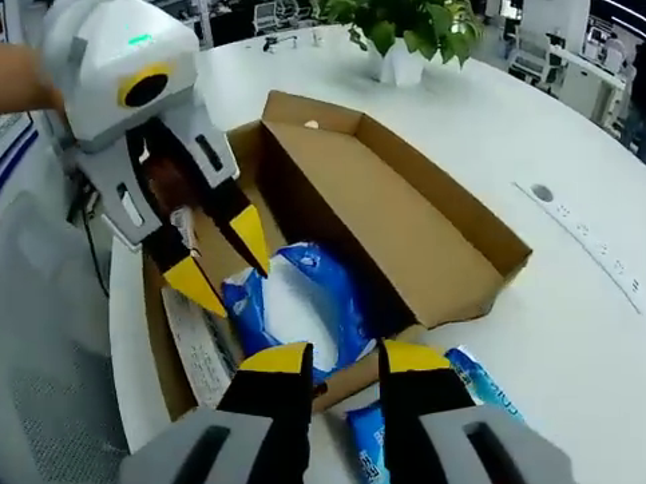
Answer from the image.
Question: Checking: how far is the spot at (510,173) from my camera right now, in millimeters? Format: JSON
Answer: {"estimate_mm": 357}

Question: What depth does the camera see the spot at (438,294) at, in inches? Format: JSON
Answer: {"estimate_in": 6.8}

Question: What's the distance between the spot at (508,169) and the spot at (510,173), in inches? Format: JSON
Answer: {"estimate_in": 0.4}

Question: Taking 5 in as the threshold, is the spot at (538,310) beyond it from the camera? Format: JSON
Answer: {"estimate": true}

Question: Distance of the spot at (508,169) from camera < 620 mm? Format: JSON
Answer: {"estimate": true}

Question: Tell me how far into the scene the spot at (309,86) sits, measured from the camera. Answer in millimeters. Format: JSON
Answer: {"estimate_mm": 609}

